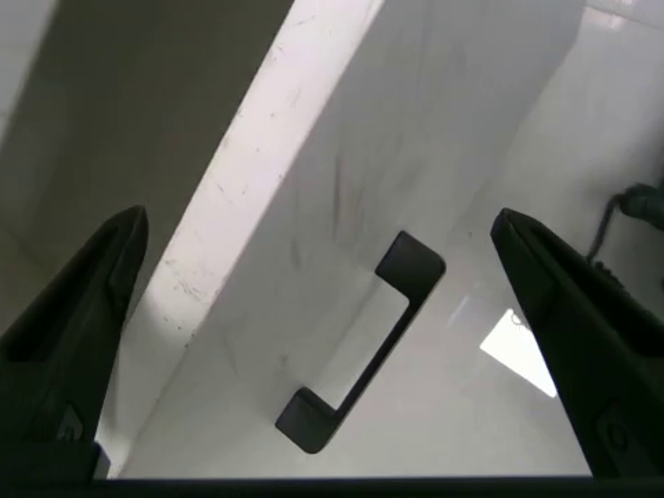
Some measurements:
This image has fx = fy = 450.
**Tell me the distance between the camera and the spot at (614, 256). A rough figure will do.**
541mm

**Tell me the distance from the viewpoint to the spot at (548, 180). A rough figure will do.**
573mm

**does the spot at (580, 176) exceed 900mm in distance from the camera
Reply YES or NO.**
NO

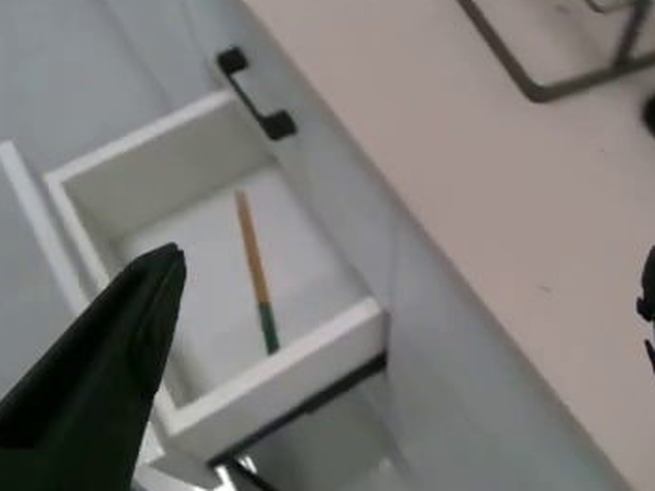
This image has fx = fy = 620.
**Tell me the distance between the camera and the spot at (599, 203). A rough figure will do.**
293mm

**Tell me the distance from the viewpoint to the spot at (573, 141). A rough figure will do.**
312mm

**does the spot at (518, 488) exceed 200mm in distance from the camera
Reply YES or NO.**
YES

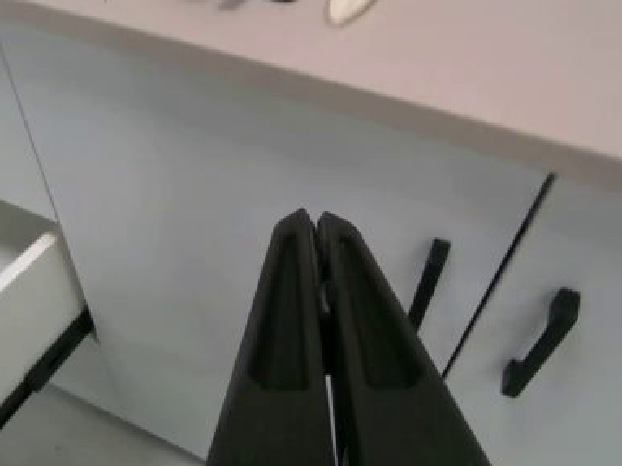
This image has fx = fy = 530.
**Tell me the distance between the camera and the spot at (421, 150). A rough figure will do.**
311mm

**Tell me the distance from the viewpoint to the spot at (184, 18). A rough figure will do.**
325mm

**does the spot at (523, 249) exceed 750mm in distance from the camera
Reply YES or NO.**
NO

